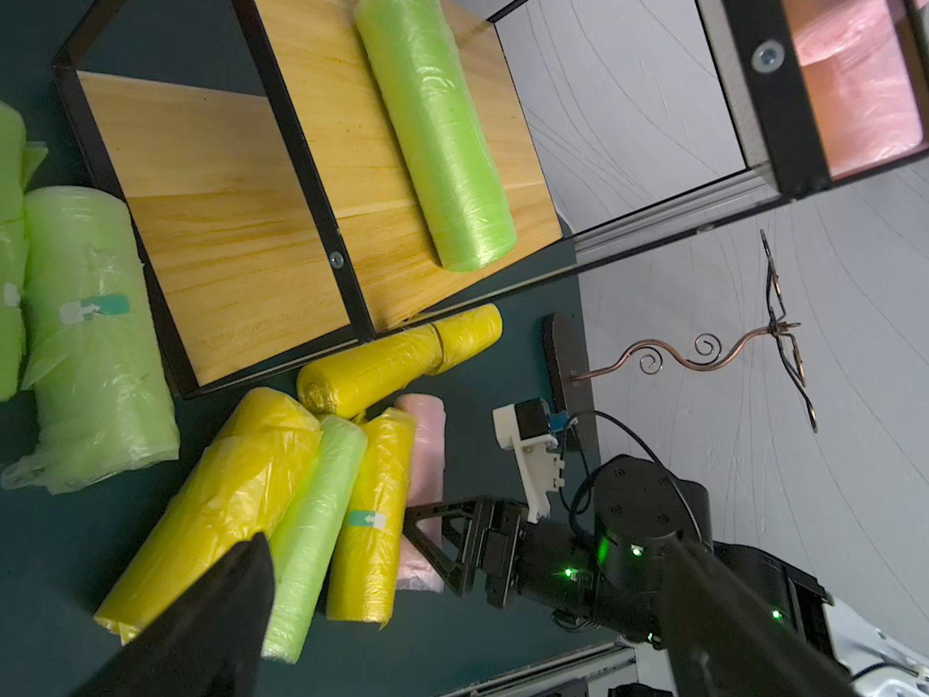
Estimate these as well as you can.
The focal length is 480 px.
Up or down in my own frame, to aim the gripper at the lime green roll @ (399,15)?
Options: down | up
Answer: up
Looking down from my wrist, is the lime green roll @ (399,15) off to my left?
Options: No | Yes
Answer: Yes
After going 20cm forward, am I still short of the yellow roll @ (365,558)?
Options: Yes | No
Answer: No
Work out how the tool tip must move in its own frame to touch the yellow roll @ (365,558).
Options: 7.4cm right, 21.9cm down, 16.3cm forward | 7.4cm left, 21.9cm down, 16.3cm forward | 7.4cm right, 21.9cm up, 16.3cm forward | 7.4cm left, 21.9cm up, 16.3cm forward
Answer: 7.4cm left, 21.9cm down, 16.3cm forward
